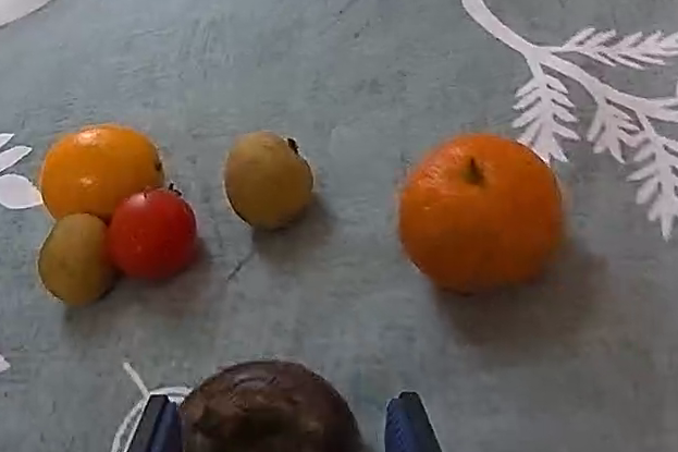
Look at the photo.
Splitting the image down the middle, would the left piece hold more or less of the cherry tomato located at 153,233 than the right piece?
more
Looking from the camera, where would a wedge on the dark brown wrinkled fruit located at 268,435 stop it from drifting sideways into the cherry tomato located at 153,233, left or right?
left
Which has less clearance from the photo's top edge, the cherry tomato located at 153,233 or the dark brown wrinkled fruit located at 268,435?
the cherry tomato
